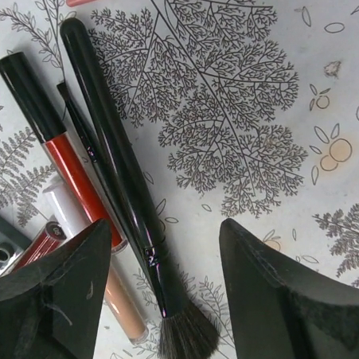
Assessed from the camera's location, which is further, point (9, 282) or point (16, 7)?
point (16, 7)

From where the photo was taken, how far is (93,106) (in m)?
0.148

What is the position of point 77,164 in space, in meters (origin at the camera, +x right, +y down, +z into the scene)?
(-0.048, -0.007, 0.161)

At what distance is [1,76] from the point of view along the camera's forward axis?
14.7cm

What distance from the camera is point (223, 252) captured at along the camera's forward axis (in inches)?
5.56

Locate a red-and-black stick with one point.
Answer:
(56, 142)

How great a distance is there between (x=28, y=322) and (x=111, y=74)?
11.6 cm

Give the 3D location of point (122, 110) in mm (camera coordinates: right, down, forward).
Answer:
(-26, -32, 158)

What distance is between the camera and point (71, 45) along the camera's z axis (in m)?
0.139

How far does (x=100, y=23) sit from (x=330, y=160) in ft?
0.393

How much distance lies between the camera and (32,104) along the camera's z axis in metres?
0.149

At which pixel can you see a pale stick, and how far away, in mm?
(123, 306), 195 mm

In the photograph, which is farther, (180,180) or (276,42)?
(180,180)

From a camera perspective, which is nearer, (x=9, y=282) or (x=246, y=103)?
(x=9, y=282)

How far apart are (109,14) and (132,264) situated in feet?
0.417

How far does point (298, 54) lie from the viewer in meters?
0.145

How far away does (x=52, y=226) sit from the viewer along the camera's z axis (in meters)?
0.181

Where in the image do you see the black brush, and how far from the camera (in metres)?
[116, 158], 0.158 metres

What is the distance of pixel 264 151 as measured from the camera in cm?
16.2

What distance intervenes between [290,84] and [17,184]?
5.60 inches
